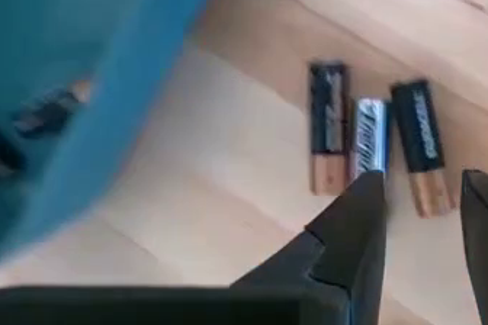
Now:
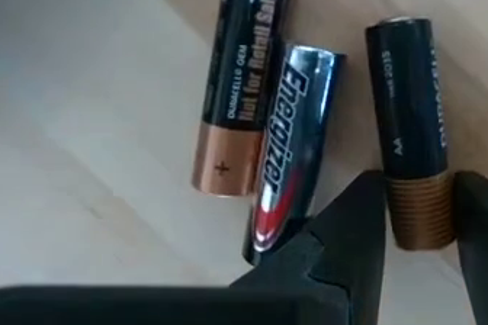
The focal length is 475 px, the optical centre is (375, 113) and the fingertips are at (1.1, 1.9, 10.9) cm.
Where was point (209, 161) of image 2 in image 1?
[320, 177]
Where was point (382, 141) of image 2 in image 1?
[405, 153]
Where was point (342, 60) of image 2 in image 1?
[388, 105]
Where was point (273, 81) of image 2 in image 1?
[352, 123]
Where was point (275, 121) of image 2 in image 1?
[359, 145]
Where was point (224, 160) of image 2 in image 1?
[329, 175]
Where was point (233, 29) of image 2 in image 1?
[319, 99]
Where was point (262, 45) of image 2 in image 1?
[338, 104]
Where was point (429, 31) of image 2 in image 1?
[425, 83]
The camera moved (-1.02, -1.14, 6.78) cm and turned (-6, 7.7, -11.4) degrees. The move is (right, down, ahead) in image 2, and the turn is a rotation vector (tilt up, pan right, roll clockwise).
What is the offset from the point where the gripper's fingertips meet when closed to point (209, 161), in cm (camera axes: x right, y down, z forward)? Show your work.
In image 1: (320, 177)
Lens distortion: small
With the camera's turn undone = (320, 177) rotated by (6, -7.7, 11.4) degrees = (248, 109)
Parallax in y = 109 − 161 = -52 px
Pixels from centre = 109 − 113 = -4 px
Depth = (focal length × move down − pixels from centre × move ahead) ÷ parallax = (475 × (-1.14) − (-4) × 6.78) ÷ (-52) = (-541.5 − (-27.12)) ÷ (-52) = -514.38 ÷ (-52) = 9.9 cm
Right of the camera = (x − centre x) × depth ÷ focal length = (209 − 375) × 9.9 ÷ 475 = -3.5 cm
Down from the camera = (y − centre y) × depth ÷ focal length = (161 − 113) × 9.9 ÷ 475 = 1.0 cm
From the fingertips = (right, down, depth) − fingertips = (-3.5, 1.0, 9.9) − (1.1, 1.9, 10.9) = (-4.6, -0.9, -1.0) cm
If I closed now, would that point be between the fingertips? maybe
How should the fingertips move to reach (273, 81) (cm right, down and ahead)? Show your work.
In image 1: (352, 123)
Lens distortion: small
With the camera's turn undone = (352, 123) rotated by (6, -7.7, 11.4) degrees = (291, 62)
Parallax in y = 62 − 81 = -19 px
Pixels from centre = 62 − 113 = -51 px
Depth = (focal length × move down − pixels from centre × move ahead) ÷ parallax = (475 × (-1.14) − (-51) × 6.78) ÷ (-19) = (-541.5 − (-345.78)) ÷ (-19) = -195.72 ÷ (-19) = 10.3 cm
Right of the camera = (x − centre x) × depth ÷ focal length = (273 − 375) × 10.3 ÷ 475 = -2.2 cm
Down from the camera = (y − centre y) × depth ÷ focal length = (81 − 113) × 10.3 ÷ 475 = -0.7 cm
From the fingertips = (right, down, depth) − fingertips = (-2.2, -0.7, 10.3) − (1.1, 1.9, 10.9) = (-3.3, -2.6, -0.6) cm
If I closed now, would that point be between the fingertips? no
